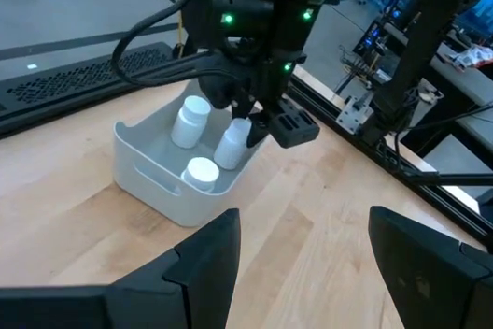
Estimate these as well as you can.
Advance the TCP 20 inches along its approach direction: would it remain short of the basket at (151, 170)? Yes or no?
No.

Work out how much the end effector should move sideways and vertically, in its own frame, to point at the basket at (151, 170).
Left: 5.5 inches, down: 2.3 inches.

